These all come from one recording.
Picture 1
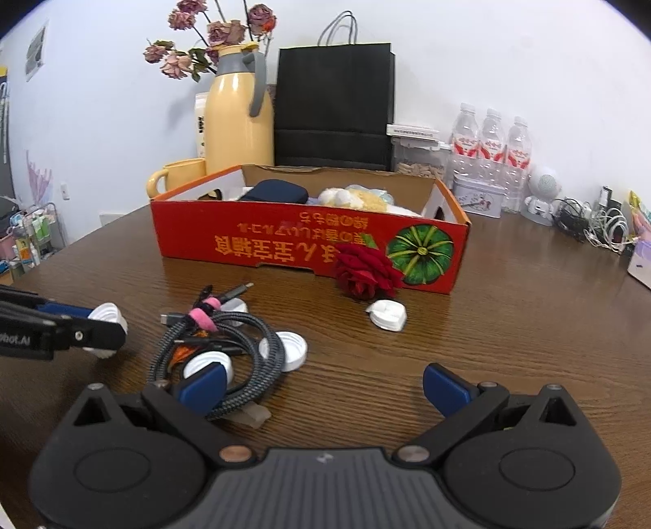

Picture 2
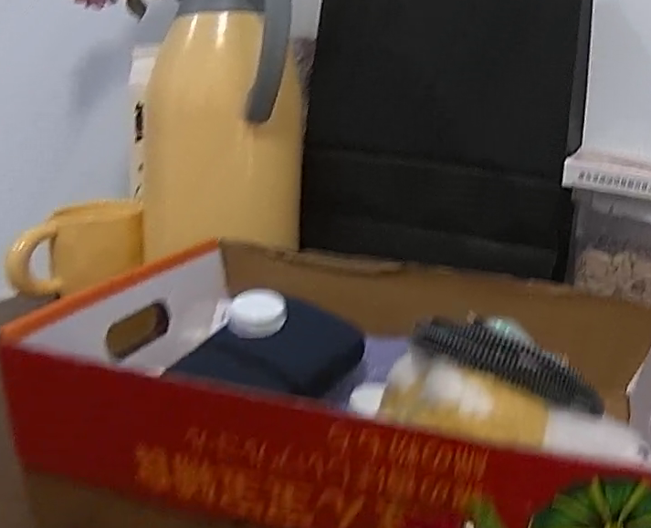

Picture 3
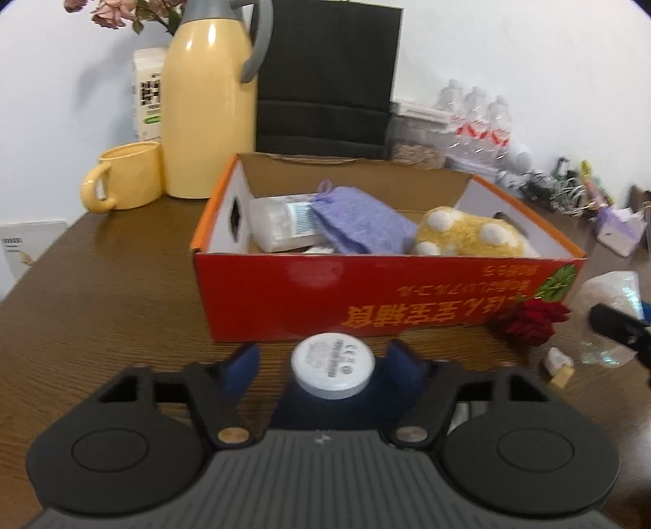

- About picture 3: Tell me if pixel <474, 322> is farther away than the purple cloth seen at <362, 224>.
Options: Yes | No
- No
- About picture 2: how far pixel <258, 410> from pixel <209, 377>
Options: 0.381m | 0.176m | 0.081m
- 0.081m
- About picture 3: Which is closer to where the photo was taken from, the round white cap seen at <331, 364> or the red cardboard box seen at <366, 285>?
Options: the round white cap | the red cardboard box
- the round white cap
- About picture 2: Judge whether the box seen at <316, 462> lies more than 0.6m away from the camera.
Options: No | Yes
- No
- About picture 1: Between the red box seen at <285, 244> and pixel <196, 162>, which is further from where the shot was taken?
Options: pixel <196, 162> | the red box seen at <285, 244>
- pixel <196, 162>
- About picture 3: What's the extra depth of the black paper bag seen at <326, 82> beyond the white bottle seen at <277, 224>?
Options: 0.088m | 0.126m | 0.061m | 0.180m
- 0.180m
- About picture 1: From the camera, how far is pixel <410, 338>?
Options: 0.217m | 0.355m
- 0.217m
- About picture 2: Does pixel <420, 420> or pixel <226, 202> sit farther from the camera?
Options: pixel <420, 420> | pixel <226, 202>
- pixel <226, 202>
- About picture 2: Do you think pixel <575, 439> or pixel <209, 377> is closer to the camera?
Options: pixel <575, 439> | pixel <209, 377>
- pixel <575, 439>
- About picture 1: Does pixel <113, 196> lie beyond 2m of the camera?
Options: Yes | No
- No
